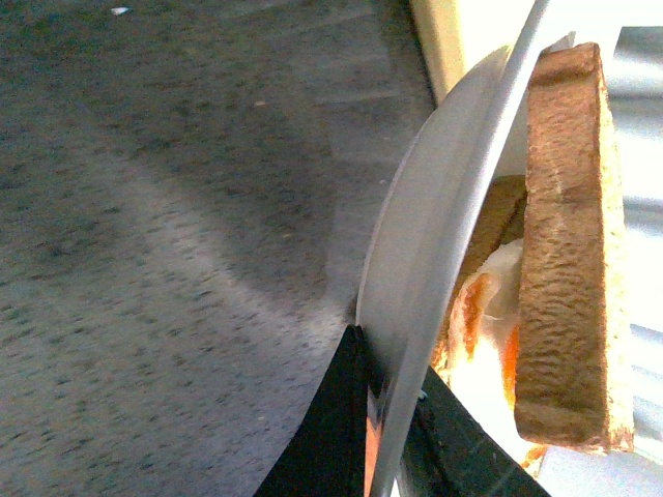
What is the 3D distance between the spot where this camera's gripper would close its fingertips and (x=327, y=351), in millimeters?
144

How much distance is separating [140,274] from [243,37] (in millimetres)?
96

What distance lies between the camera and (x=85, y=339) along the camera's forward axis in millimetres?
128

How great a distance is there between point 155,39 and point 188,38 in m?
0.01

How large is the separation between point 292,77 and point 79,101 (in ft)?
0.31

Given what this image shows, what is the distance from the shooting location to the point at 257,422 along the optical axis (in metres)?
0.20

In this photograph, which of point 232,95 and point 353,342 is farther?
point 232,95

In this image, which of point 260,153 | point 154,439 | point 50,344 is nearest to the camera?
point 50,344

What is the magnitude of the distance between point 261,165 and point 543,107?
0.11 meters

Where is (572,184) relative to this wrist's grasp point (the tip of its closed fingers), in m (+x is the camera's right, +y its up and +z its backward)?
(0.052, 0.039, -0.001)

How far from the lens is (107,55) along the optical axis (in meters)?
0.12

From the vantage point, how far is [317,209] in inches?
8.39

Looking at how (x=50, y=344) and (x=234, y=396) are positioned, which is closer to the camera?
(x=50, y=344)

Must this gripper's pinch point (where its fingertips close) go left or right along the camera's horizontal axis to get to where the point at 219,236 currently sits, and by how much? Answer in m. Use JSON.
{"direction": "left", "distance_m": 0.053}

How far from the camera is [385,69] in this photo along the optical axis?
23.8cm

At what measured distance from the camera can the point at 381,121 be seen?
0.801ft

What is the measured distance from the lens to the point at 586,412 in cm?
8.8

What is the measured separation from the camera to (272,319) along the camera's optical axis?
7.86 inches

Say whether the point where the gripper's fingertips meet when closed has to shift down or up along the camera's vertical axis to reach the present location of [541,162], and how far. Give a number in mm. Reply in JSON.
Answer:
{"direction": "up", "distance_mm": 46}

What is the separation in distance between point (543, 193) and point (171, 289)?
0.12m

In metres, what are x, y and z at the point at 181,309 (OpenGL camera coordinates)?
(-0.056, -0.021, -0.156)

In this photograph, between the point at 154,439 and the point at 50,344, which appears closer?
the point at 50,344

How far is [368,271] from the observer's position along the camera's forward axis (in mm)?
99

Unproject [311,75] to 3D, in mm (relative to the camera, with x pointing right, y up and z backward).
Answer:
(-9, 83, -191)

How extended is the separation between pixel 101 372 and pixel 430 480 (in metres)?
0.12

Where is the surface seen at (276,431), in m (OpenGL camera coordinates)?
(-0.028, -0.090, -0.211)

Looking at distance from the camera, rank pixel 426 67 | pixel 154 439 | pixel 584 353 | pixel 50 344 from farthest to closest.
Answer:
pixel 426 67, pixel 154 439, pixel 50 344, pixel 584 353
